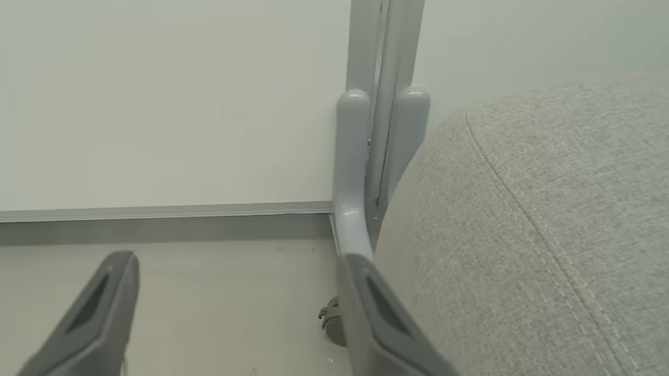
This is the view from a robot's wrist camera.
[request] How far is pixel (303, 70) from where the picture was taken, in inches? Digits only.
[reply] 24
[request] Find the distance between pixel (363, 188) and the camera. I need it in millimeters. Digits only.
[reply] 675
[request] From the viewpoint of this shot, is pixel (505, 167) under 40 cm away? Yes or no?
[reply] Yes.
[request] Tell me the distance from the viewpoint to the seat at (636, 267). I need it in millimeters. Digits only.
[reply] 214
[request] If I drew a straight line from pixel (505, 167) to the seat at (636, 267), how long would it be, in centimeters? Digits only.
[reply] 9
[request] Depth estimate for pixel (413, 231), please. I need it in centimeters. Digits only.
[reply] 34
